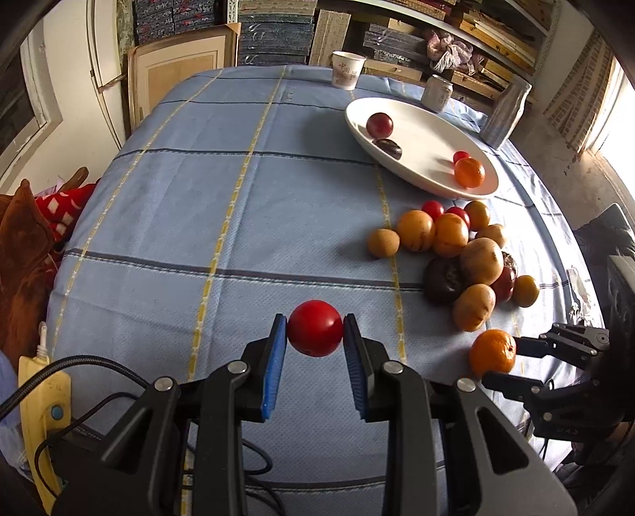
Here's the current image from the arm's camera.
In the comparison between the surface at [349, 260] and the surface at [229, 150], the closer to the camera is the surface at [349, 260].
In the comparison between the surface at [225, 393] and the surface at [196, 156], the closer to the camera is the surface at [225, 393].
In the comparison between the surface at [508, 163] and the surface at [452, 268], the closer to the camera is the surface at [452, 268].
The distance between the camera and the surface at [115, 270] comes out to 17.1 cm.
